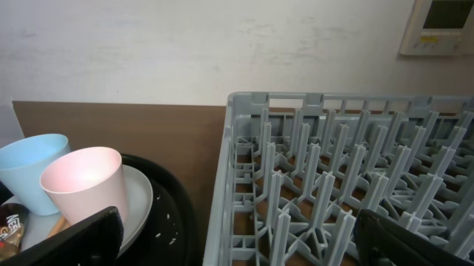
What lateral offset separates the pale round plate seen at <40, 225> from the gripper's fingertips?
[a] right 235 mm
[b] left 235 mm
[b] left 235 mm
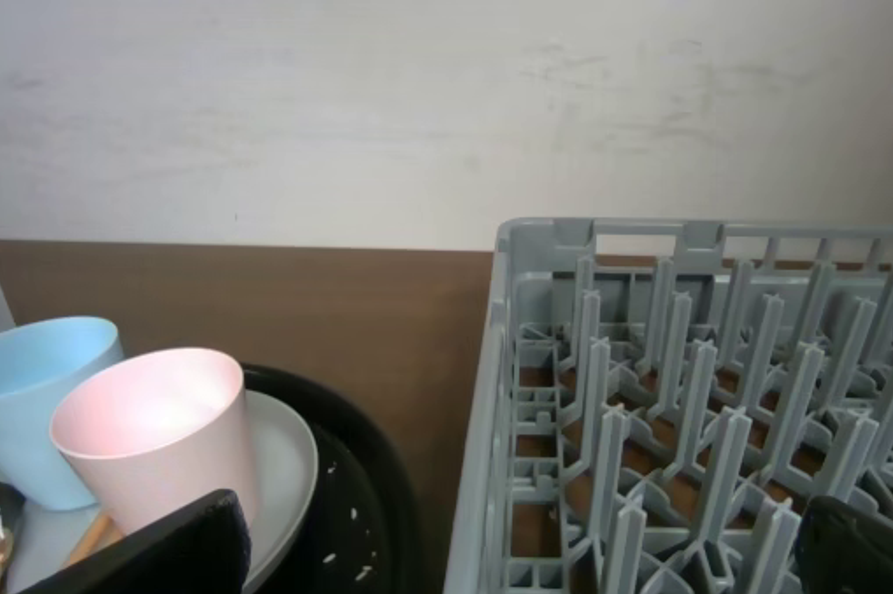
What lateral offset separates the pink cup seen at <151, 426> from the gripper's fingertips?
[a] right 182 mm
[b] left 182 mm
[b] left 182 mm
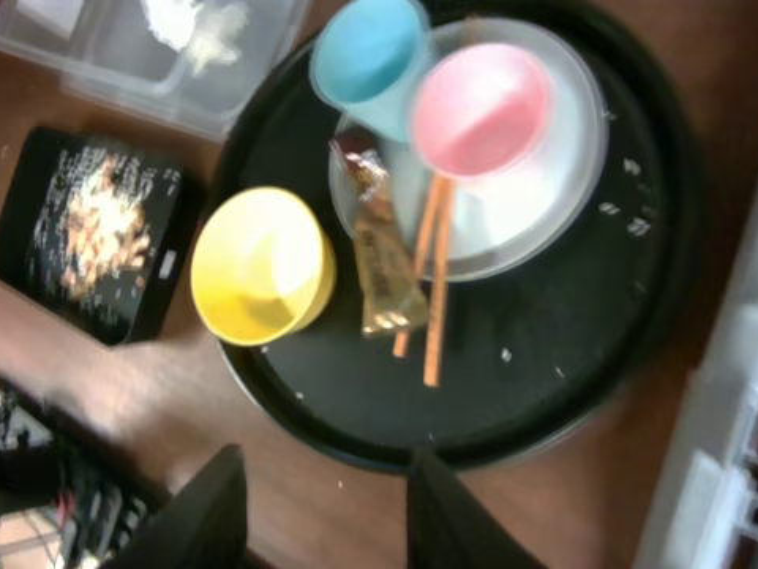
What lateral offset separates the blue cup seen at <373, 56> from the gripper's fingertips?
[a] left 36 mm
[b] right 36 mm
[b] right 36 mm
